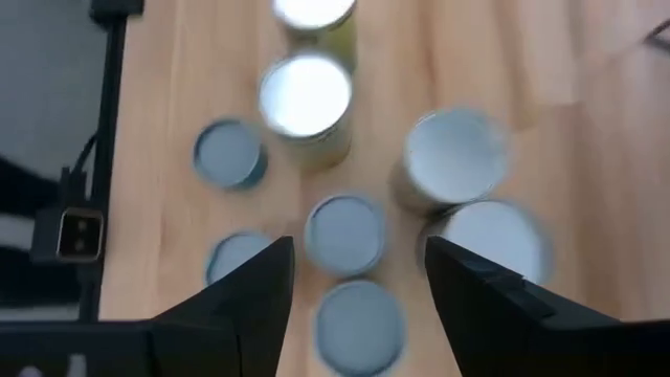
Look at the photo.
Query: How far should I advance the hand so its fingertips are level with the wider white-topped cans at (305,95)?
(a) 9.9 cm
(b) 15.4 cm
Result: (b)
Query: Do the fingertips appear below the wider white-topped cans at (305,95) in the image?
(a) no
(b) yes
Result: (b)
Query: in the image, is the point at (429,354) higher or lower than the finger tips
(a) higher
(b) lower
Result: (b)
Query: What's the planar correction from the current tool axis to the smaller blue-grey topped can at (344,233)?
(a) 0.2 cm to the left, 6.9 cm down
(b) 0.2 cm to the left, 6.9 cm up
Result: (a)
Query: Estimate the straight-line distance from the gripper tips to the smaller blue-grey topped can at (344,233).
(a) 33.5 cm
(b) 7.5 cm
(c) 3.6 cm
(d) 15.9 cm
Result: (d)
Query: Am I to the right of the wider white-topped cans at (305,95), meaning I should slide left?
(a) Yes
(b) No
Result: (a)
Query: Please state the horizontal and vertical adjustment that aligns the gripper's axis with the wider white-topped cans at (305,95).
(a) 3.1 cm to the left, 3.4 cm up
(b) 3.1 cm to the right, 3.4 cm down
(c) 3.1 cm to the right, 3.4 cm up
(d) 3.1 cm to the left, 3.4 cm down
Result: (a)
